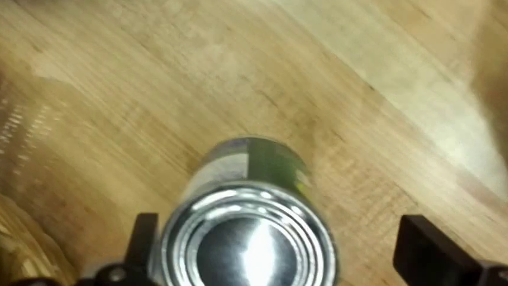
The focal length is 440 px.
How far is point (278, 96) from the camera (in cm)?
21.3
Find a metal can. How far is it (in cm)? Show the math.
Pixel: (244, 257)
Edges: (183, 196), (336, 274)
Span in pixels = √((336 - 183)² + (274 - 196)²) = 172 px
Actual span ≈ 6.0 cm
Distance from the camera = focal length · actual span / span in pixels = 440 · 6.0 / 172 = 15.3 cm
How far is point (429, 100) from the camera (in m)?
0.202
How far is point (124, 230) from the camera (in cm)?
25.2
